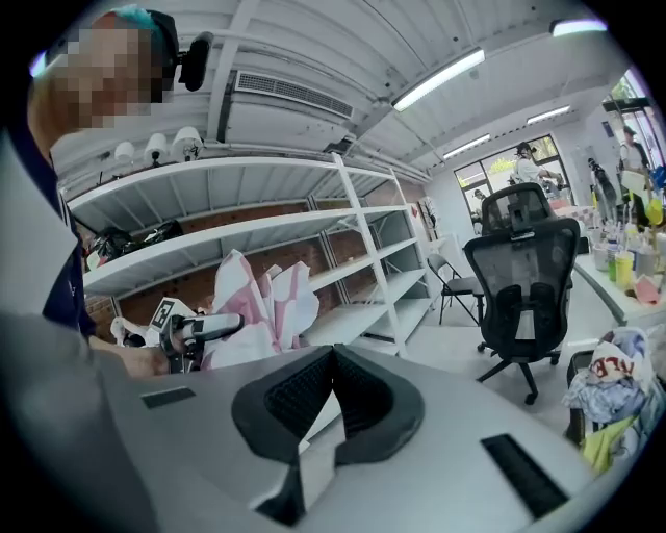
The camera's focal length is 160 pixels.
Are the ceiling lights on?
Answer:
Yes, the ceiling lights are glowing.
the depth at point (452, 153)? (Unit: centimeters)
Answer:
Looks like 257 centimetres.
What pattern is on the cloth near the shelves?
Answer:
It is white with pinkish stripes.
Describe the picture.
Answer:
A fisheye view shows a person with a blurred face beside a striped cloth and a gripper, in a white room with metal shelves, office chairs, a cluttered table and other people in the background.
